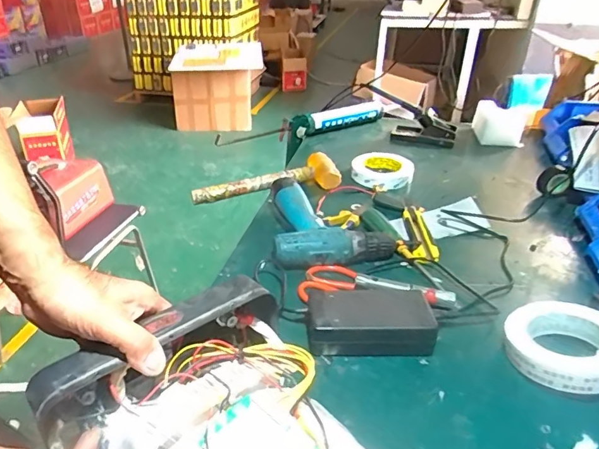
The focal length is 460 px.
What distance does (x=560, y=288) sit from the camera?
2.346 ft

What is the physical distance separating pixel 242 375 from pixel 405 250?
0.420 metres

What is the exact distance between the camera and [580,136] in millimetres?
997

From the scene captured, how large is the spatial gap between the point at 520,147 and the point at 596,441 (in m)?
0.809

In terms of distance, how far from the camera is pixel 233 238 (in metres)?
2.014

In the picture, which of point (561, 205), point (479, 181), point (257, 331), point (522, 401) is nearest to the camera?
point (257, 331)

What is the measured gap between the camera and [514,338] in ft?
1.881

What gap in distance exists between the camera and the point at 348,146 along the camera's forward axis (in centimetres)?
122.2

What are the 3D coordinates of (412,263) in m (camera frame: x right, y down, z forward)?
(0.172, 0.060, 0.742)

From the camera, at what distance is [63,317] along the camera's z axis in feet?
1.134

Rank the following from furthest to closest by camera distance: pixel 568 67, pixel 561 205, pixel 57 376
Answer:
pixel 568 67
pixel 561 205
pixel 57 376

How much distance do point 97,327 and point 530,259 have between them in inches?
26.55

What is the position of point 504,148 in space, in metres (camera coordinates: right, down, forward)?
(0.483, -0.182, 1.168)

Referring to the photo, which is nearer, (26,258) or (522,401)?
(26,258)

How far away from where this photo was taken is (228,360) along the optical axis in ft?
1.321

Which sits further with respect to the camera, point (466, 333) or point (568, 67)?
point (568, 67)

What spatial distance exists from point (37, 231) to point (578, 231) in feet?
2.803

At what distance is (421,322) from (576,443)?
0.179 m

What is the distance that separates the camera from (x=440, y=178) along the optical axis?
102.8 centimetres

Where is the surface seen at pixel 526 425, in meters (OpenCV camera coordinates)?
(0.233, 0.209, 0.518)

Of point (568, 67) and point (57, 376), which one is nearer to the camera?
point (57, 376)

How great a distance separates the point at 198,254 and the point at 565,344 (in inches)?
63.20

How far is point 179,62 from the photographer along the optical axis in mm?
2701
